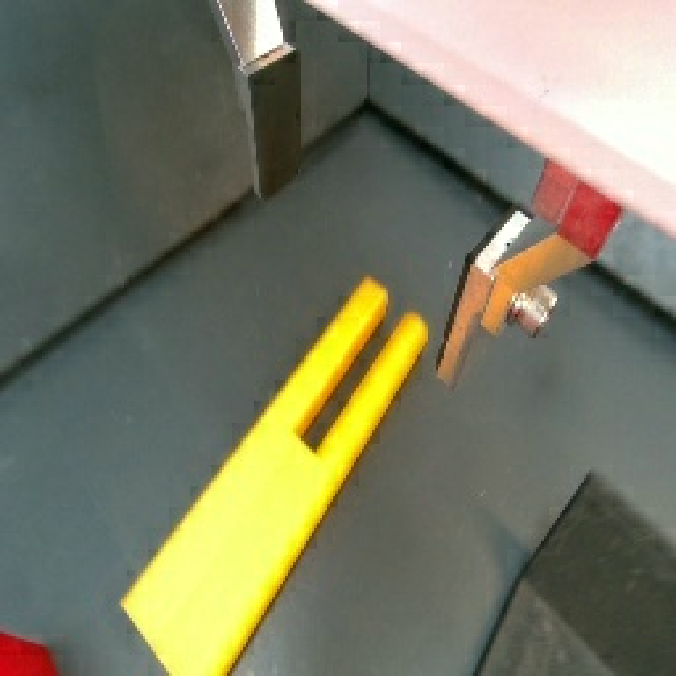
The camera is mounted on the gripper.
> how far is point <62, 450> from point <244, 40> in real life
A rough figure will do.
Around 15 cm.
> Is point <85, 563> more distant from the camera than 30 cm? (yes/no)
No.
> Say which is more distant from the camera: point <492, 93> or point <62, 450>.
Point <62, 450>.
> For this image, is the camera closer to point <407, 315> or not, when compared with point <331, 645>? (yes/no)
No.
